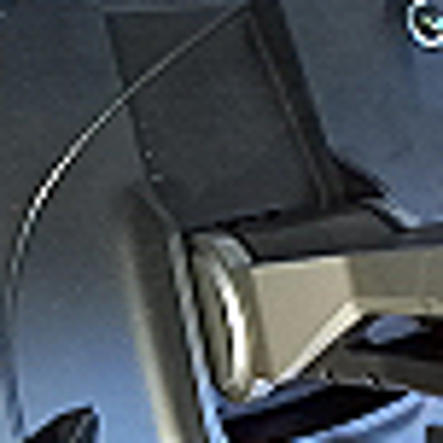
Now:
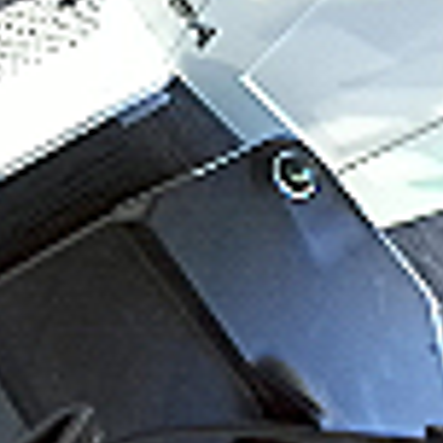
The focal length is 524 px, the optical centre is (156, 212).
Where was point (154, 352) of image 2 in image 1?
[244, 113]
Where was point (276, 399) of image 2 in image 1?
[344, 184]
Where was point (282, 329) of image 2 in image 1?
[369, 137]
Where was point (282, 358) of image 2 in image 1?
[361, 158]
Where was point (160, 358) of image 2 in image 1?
[248, 119]
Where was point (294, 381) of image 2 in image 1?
[365, 180]
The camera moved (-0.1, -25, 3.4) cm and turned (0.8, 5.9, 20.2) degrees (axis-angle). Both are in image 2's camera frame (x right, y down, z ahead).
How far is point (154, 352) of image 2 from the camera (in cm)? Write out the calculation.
In image 1: (244, 113)
Lens distortion: small
With the camera's turn undone = (244, 113) rotated by (-0.8, -5.9, -20.2) degrees = (153, 107)
Disparity in y = 107 - 352 = -245 px
Pixels from centre = 107 - 212 = -105 px
Depth = (focal length * move down - pixels from centre * move ahead) / disparity = (524 * (-25) - (-105) * 3.4) / (-245) = (-13100 - (-357)) / (-245) = -12743 / (-245) = 52.0 cm
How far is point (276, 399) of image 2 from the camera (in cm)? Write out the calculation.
In image 1: (344, 184)
Lens distortion: small
With the camera's turn undone = (344, 184) rotated by (-0.8, -5.9, -20.2) degrees = (267, 140)
Disparity in y = 140 - 399 = -259 px
Pixels from centre = 140 - 212 = -72 px
Depth = (focal length * move down - pixels from centre * move ahead) / disparity = (524 * (-25) - (-72) * 3.4) / (-259) = (-13100 - (-244.8)) / (-259) = -12855.2 / (-259) = 49.6 cm
